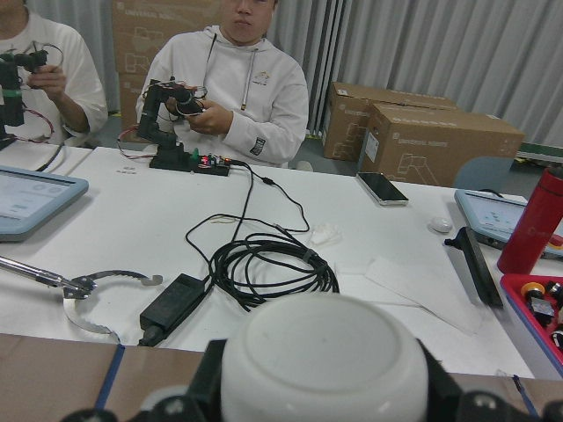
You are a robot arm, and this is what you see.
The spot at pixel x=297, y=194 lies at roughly 100.5 centimeters from the camera.
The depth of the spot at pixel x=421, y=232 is 92.2 centimeters.
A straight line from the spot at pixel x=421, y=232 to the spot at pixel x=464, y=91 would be 282.5 centimeters long.
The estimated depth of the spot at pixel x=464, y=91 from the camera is 329.6 centimeters.
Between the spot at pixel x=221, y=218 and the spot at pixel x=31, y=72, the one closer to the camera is the spot at pixel x=221, y=218.
